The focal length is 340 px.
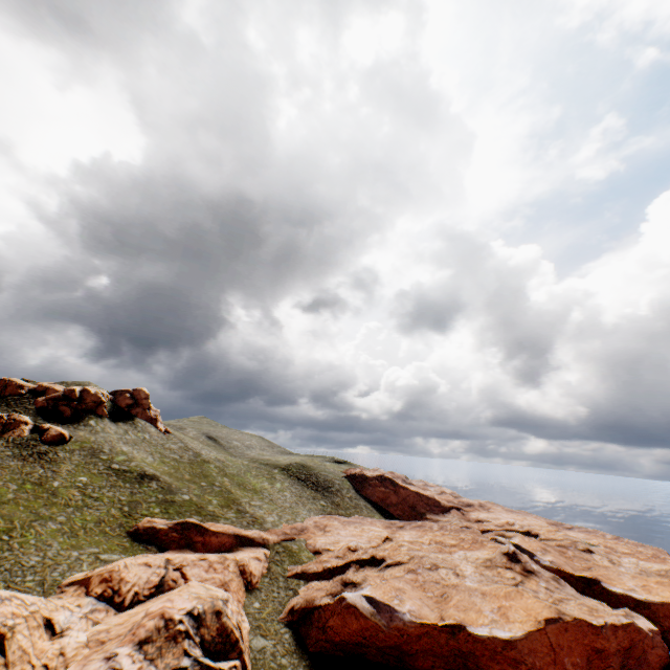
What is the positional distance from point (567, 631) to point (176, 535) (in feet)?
145

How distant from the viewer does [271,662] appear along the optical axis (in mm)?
30516

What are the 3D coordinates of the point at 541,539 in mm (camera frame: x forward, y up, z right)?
(64875, -39635, 40040)

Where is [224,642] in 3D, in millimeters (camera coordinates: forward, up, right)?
(26875, -24649, -8860)

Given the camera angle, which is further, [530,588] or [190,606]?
[530,588]

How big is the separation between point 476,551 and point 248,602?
37398 millimetres

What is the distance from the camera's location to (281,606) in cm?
3747

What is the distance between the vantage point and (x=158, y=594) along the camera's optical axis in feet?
108

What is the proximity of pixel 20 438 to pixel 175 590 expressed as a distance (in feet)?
136

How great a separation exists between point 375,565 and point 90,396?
59.7 meters

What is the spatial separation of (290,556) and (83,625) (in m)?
24.8

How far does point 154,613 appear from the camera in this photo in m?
26.2

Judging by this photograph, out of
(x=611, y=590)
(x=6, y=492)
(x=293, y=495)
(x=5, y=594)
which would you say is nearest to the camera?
(x=5, y=594)

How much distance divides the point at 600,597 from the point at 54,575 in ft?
228

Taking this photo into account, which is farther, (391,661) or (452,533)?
(452,533)

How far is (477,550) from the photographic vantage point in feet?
180

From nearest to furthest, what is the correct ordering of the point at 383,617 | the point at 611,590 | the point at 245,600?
the point at 383,617 < the point at 245,600 < the point at 611,590

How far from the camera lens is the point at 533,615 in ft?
109

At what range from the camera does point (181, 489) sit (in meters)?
55.4

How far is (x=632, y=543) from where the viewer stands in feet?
247

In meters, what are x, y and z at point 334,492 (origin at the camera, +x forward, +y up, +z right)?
(72.56, -34.13, -0.11)

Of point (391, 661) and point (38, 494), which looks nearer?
point (391, 661)

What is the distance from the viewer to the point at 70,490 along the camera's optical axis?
45625 millimetres
